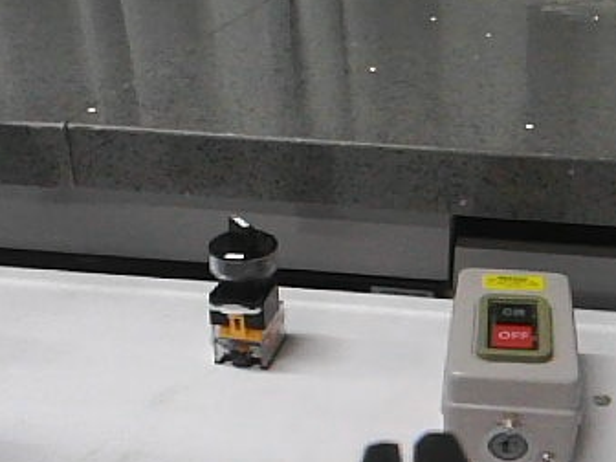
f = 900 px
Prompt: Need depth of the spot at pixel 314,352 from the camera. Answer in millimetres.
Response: 486 millimetres

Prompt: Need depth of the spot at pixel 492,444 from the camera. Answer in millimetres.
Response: 380 millimetres

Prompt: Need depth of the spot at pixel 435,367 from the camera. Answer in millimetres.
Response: 468 millimetres

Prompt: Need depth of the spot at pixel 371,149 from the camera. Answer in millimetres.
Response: 497 millimetres

